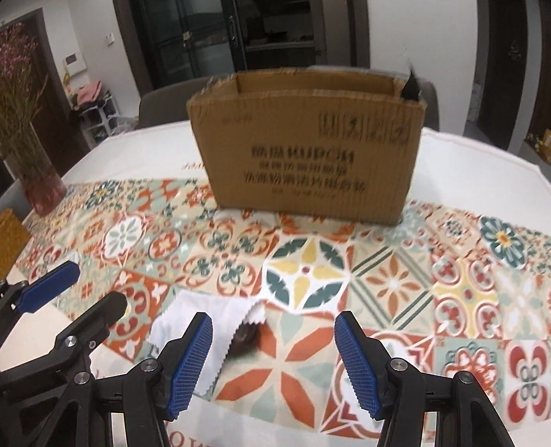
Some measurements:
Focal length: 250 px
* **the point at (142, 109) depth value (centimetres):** 71
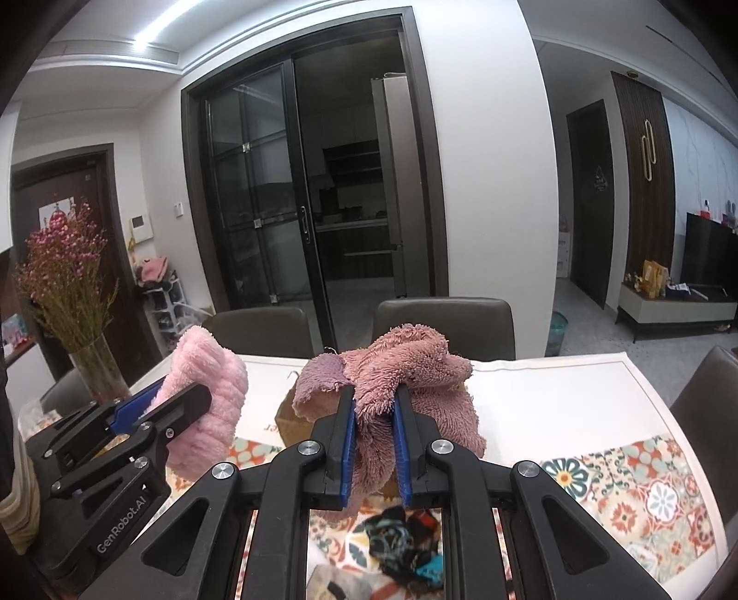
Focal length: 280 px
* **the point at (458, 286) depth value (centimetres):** 143
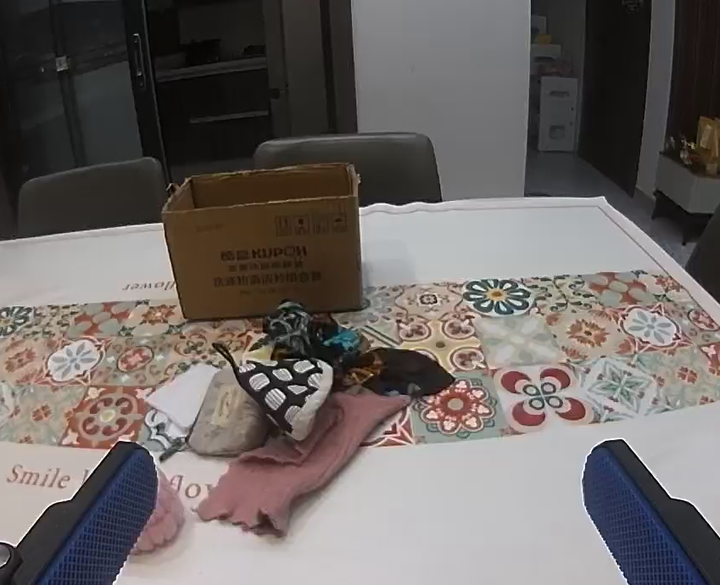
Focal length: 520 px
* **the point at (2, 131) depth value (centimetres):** 174
